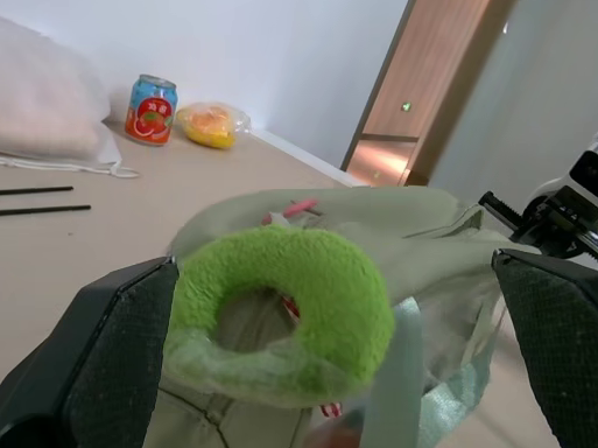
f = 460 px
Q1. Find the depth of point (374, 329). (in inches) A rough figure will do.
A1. 4 inches

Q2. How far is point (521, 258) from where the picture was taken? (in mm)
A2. 97 millimeters

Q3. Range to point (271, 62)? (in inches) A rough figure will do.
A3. 37 inches

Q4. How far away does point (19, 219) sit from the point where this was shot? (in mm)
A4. 386 millimeters

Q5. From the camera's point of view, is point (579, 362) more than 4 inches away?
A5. no

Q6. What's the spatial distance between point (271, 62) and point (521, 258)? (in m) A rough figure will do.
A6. 0.90 meters

